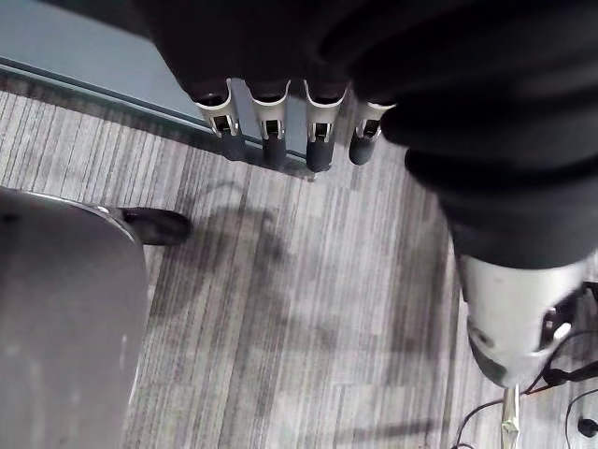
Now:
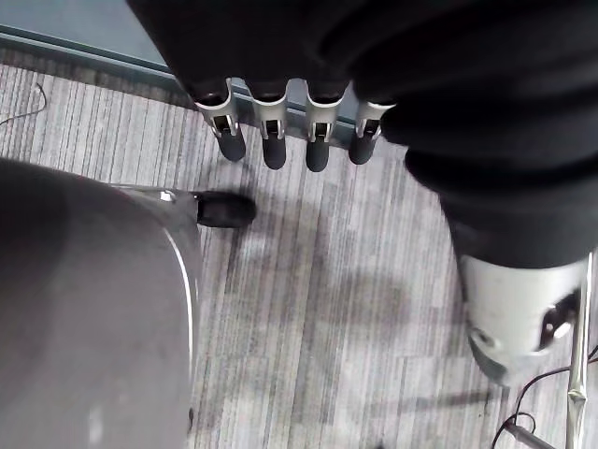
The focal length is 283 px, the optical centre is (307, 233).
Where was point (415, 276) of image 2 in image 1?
[355, 302]
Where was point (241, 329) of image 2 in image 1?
[166, 355]
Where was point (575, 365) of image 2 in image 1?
[507, 398]
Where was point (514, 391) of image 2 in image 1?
[454, 422]
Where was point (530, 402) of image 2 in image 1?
[471, 433]
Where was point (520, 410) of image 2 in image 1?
[461, 441]
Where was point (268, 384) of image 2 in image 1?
[193, 415]
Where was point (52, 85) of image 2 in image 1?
out of view
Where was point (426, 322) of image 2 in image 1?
[365, 349]
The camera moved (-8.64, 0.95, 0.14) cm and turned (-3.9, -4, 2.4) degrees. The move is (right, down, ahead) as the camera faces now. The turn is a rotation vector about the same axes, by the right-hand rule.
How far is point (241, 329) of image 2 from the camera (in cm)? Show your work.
In image 1: (166, 355)
Lens distortion: small
Corrected for the turn = (166, 355) rotated by (3.9, 4, -2.4) degrees = (198, 335)
Shift in x = 198 − 241 = -43 px
Pixels from centre = 198 − 307 = -109 px
Depth = (focal length × move right − pixels from centre × move ahead) ÷ shift = (283 × (-8.64) − (-109) × 0.14) ÷ (-43) = (-2445.12 − (-15.26)) ÷ (-43) = -2429.86 ÷ (-43) = 56.5 cm
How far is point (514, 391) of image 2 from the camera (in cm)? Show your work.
In image 1: (454, 422)
Lens distortion: small
Corrected for the turn = (454, 422) rotated by (3.9, 4, -2.4) degrees = (481, 396)
Shift in x = 481 − 514 = -33 px
Pixels from centre = 481 − 307 = 174 px
Depth = (focal length × move right − pixels from centre × move ahead) ÷ shift = (283 × (-8.64) − 174 × 0.14) ÷ (-33) = (-2445.12 − 24.36) ÷ (-33) = -2469.48 ÷ (-33) = 74.8 cm
